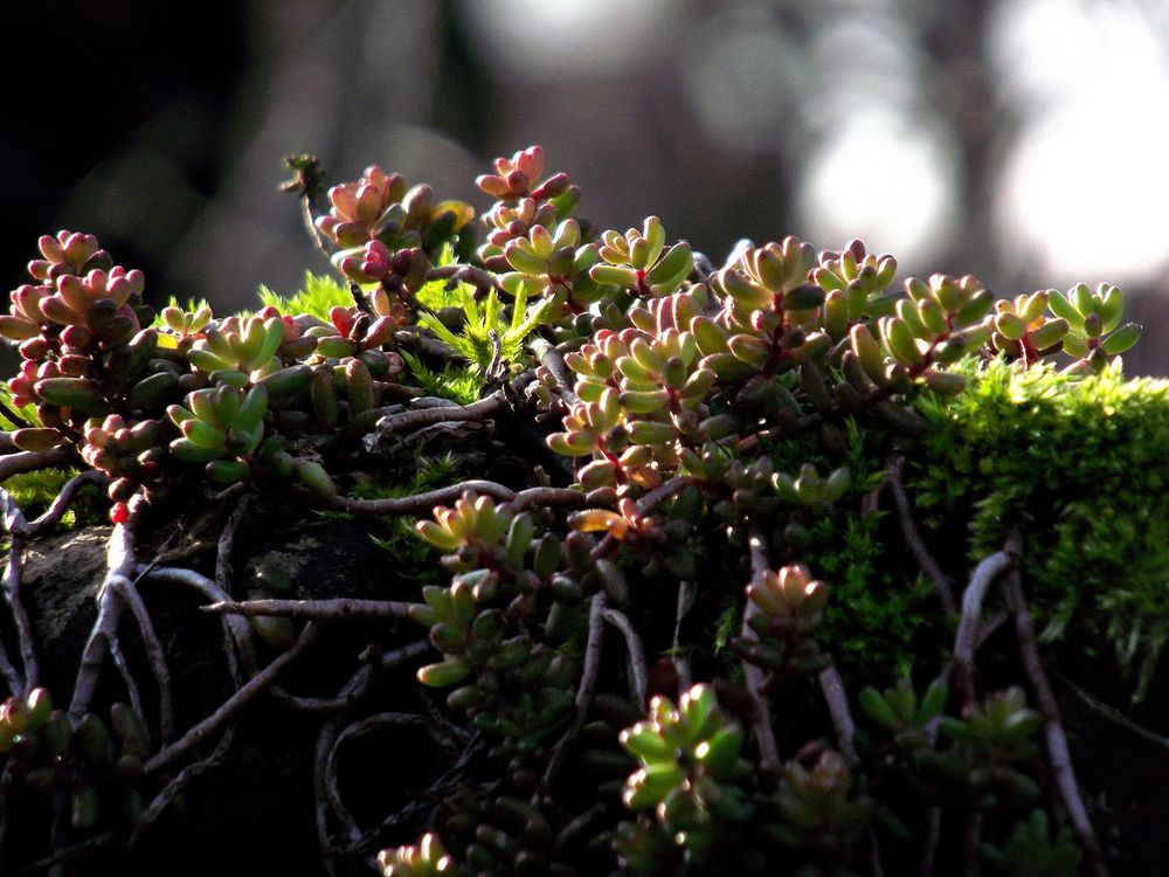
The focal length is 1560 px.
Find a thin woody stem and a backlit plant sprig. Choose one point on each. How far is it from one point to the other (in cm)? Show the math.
Thin woody stem: pixel (751, 668), depth ≈ 24.8 cm
Backlit plant sprig: pixel (497, 627), depth ≈ 24.5 cm
Offset in the image plane ≈ 4.1 cm
Depth offset = 24.8 - 24.5 = 0.3 cm
Distance = √(offset in the image plane² + depth offset²) = √(4.1² + 0.3²) = 4.1 cm
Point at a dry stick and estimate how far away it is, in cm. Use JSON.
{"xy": [457, 492], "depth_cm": 27.7}
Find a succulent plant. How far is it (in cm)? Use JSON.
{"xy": [689, 771], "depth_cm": 22.0}
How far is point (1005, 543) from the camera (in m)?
0.261
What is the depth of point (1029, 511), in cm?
26.6
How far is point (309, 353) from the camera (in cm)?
29.8
